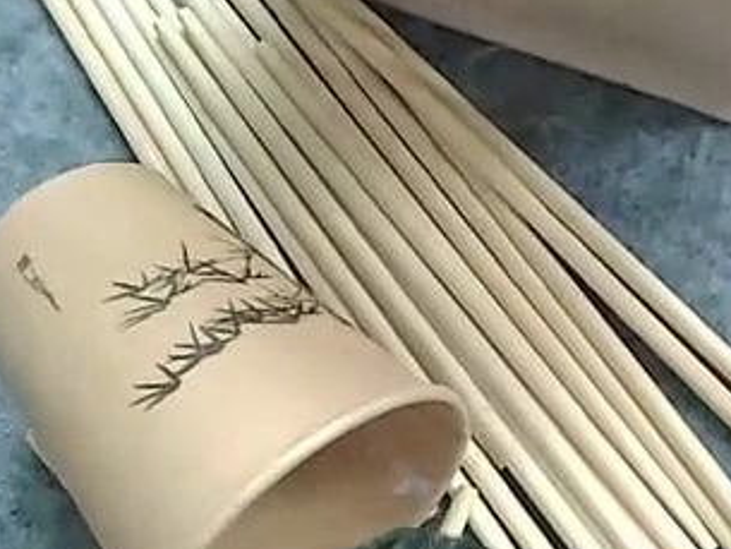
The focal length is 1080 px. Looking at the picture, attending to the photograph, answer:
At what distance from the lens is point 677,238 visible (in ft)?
0.830

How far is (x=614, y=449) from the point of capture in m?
0.237

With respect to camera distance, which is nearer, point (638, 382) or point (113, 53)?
point (638, 382)

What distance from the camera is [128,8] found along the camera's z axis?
0.292 m

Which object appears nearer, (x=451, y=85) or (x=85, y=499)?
(x=85, y=499)

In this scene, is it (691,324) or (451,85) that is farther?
(451,85)

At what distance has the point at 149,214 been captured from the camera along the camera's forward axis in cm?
22.6

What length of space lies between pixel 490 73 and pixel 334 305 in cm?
7.1

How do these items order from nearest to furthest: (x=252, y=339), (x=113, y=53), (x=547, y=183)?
(x=252, y=339) → (x=547, y=183) → (x=113, y=53)

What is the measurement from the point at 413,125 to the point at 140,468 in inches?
4.51

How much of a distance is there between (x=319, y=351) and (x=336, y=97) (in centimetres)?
9.6

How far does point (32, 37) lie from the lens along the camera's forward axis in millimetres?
301

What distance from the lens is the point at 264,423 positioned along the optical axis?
186 millimetres

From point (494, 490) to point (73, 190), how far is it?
0.109 meters

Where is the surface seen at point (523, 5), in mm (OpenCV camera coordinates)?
(37, -63, 255)

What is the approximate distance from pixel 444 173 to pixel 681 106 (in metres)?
0.060

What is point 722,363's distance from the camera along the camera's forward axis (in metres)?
0.237

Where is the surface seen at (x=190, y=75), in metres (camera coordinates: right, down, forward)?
(-0.043, -0.049, 0.280)

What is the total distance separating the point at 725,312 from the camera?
246 mm

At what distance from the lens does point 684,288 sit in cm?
24.9

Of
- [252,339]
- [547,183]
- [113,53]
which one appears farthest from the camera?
[113,53]

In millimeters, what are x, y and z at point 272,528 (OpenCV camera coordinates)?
(-20, 55, 236)
